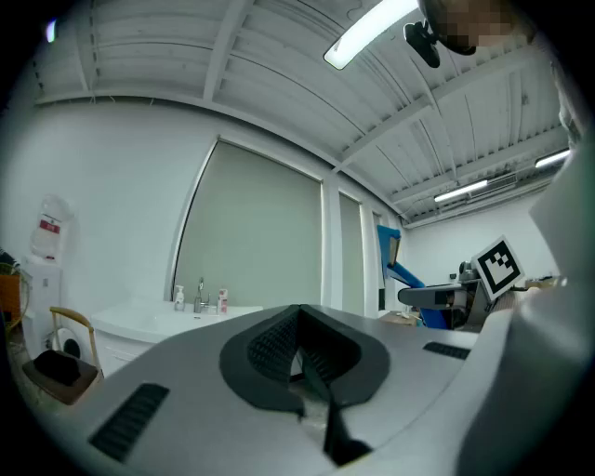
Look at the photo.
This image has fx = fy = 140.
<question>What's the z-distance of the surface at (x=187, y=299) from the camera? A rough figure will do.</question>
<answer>The depth is 91 centimeters.</answer>
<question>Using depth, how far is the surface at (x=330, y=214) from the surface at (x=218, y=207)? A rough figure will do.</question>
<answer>131 centimeters</answer>
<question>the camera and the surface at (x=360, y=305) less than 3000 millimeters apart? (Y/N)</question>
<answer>Y</answer>
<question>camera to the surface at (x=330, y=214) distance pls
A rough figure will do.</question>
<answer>Around 179 centimeters.</answer>
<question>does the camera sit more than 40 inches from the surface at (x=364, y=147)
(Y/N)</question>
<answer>Y</answer>
